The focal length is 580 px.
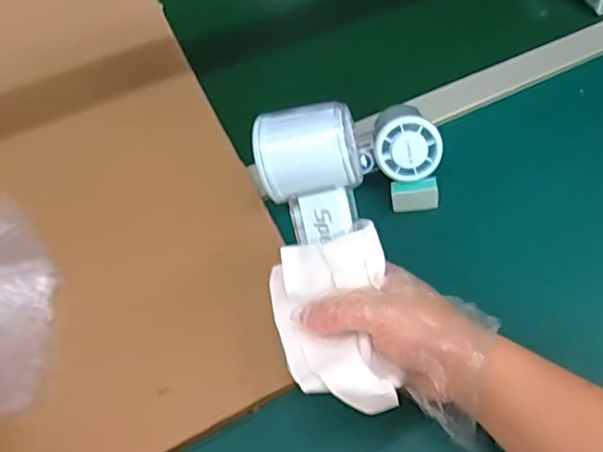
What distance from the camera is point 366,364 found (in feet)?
1.214

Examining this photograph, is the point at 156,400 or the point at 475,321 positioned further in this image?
the point at 156,400

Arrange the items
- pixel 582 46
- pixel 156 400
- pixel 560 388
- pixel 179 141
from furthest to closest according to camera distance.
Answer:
pixel 582 46
pixel 179 141
pixel 156 400
pixel 560 388

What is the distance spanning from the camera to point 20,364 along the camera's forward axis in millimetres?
480

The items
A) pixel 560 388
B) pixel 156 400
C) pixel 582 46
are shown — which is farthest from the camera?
pixel 582 46

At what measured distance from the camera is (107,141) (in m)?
0.651

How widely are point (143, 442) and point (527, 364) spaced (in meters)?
0.272

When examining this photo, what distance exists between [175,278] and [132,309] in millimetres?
38

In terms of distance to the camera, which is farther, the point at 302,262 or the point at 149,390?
the point at 149,390

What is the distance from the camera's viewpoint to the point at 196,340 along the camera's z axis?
1.530 ft

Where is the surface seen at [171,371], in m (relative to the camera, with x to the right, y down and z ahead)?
(-0.091, 0.106, 0.461)

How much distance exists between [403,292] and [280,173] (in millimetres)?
109

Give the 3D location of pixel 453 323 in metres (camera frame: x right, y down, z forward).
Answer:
(0.097, 0.062, 0.360)

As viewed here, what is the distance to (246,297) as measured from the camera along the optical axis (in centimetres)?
46.8

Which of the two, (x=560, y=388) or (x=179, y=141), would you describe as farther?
(x=179, y=141)

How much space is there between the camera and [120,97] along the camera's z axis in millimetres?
676

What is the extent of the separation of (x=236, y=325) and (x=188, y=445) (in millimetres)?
87

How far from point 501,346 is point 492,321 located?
17mm

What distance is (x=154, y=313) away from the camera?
486mm

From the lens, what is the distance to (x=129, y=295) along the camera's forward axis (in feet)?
1.637

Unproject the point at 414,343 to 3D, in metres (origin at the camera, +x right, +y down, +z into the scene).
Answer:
(0.070, 0.071, 0.349)

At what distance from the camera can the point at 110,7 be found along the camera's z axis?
754mm

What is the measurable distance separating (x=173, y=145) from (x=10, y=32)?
291 mm
